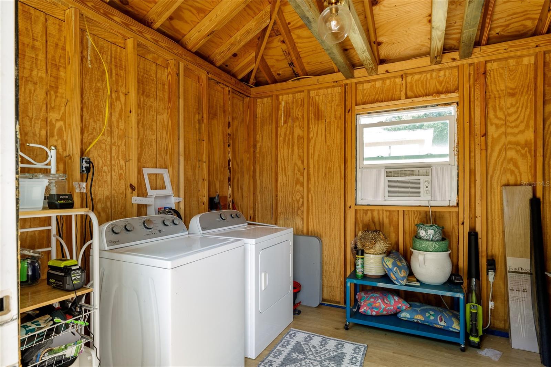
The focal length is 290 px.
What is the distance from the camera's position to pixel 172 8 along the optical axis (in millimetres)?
2236

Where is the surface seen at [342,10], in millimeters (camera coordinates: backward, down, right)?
(-1594, -943, 363)

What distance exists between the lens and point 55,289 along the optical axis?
137 cm

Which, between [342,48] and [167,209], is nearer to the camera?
[167,209]

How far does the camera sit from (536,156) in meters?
2.47

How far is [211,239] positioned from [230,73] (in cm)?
207

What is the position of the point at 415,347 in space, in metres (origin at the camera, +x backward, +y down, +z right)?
(-2.36, 1.32, 1.12)

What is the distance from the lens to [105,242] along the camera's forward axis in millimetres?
1727

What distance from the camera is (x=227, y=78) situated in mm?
3264

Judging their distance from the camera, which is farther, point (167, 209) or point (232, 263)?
point (167, 209)

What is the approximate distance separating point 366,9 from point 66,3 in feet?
7.25

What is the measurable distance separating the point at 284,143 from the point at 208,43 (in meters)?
1.34

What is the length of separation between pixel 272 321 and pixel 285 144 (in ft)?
6.36

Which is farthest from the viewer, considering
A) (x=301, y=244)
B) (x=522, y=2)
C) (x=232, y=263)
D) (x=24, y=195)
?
(x=301, y=244)

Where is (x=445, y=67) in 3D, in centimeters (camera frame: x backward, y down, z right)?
(-278, -110, 161)

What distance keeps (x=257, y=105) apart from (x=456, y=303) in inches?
118

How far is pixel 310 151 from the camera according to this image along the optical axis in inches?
133

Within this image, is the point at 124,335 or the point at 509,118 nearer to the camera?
the point at 124,335

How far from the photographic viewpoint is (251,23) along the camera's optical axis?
2801 millimetres

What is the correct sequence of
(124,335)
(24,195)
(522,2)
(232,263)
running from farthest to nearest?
(522,2) → (232,263) → (124,335) → (24,195)

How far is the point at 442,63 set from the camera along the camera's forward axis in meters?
2.76

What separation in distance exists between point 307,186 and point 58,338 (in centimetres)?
252

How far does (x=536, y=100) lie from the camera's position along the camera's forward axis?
248cm
